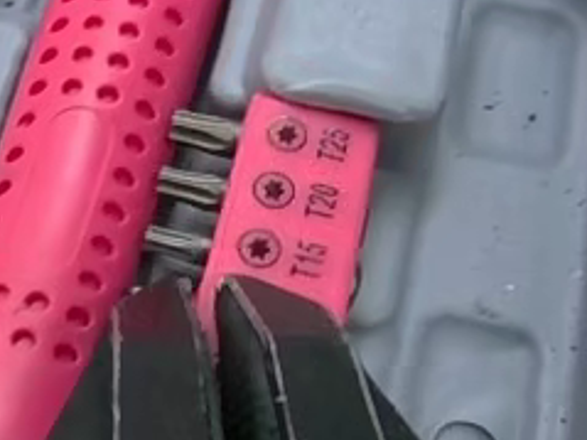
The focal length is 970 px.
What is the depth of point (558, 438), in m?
0.106
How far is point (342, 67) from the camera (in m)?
0.110
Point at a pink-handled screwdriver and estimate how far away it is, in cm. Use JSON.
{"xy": [92, 207], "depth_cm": 10.7}
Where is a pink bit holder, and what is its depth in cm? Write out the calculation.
Position in the image: (293, 207)
Edges: (222, 211), (360, 245)
Size in pixels = √((360 − 222)² + (245 − 211)²) = 142 px
Physical size ≈ 1.6 cm
Distance from the camera = focal length × physical size / size in pixels = 970 × 1.6 / 142 = 10.9 cm
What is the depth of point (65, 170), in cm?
10.8
